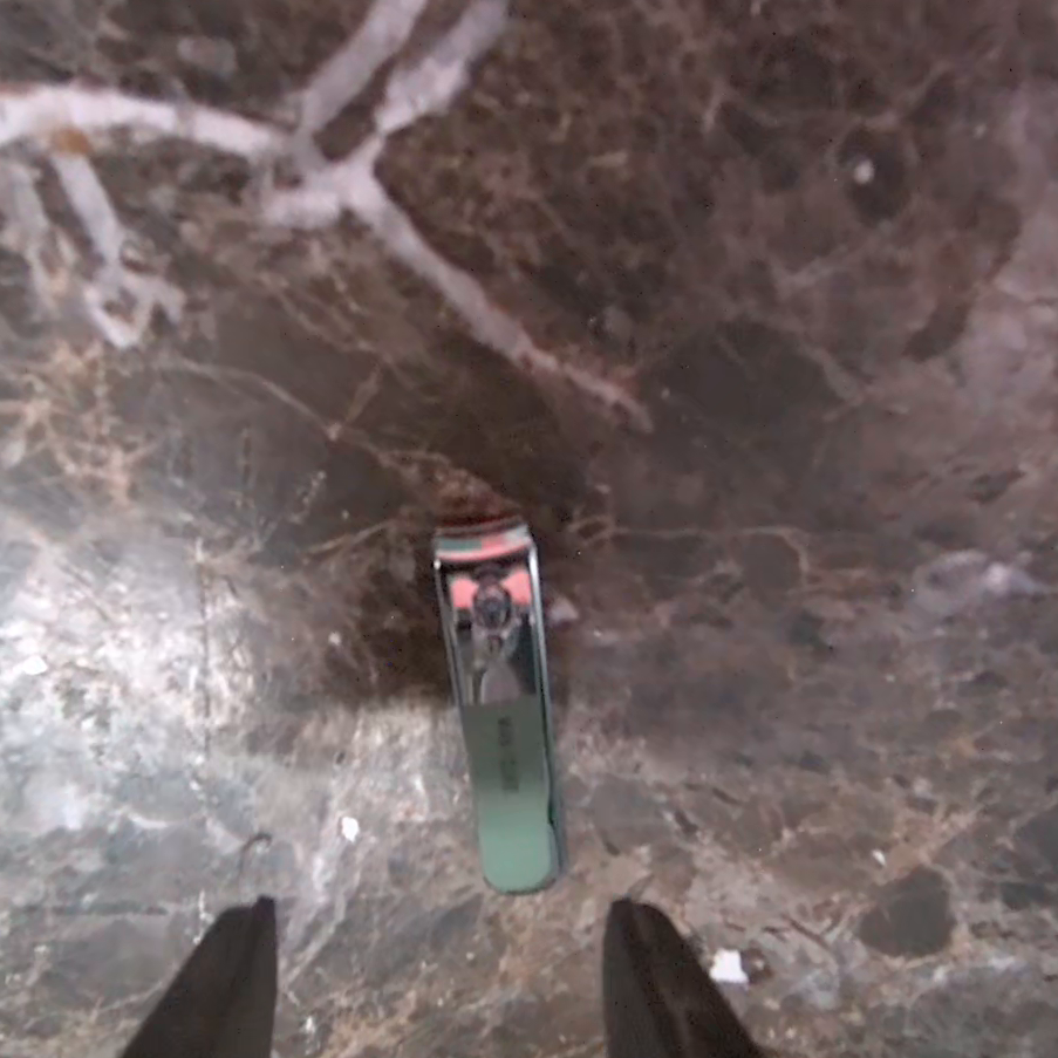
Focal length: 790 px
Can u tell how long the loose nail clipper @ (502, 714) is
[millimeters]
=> That's around 56mm.
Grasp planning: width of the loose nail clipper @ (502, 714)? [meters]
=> 0.013m or so.
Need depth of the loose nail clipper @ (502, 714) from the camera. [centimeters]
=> It's roughly 11.0cm from the lens.
